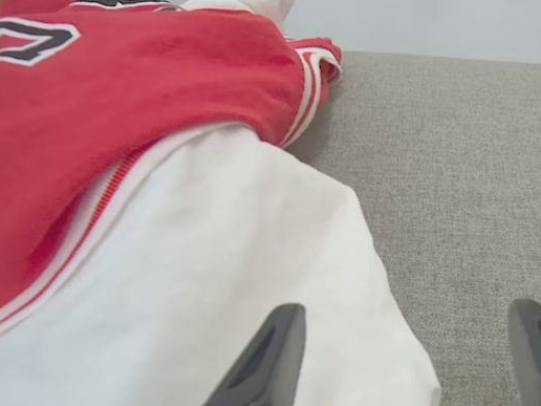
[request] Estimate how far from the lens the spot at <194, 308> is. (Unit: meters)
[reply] about 0.146 m
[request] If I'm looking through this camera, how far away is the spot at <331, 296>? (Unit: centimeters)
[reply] about 15.6 cm
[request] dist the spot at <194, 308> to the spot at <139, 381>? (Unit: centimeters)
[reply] about 2.3 cm
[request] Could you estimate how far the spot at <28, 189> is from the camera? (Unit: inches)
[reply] about 6.6 in
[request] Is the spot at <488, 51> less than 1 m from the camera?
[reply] yes
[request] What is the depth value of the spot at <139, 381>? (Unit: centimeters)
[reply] about 13.7 cm
